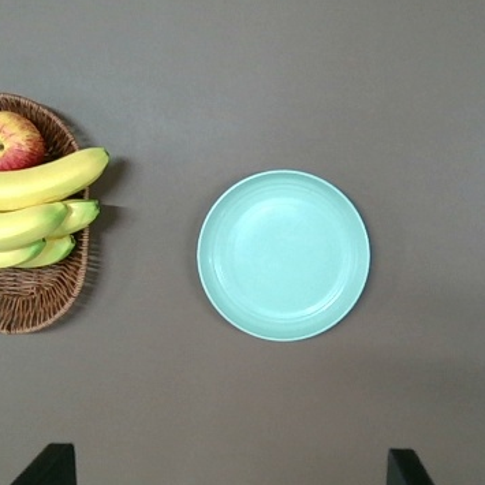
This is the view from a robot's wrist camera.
- Which one is physically more compact, the red-yellow apple or the pale mint-green plate at (x=283, y=245)?
- The red-yellow apple.
- The pale mint-green plate at (x=283, y=245) is where the red-yellow apple has to end up. Which way does it move, left or right?
- Right.
- In the wrist camera image, does the brown wicker basket at (x=10, y=299) need to be moved right or left to be at the pale mint-green plate at (x=283, y=245)?
- Right.
- If the brown wicker basket at (x=10, y=299) is your reference, is the red-yellow apple up or down in this image?
- Up.
- Relative to the red-yellow apple, is the pale mint-green plate at (x=283, y=245) up or down in the image?
- Down.
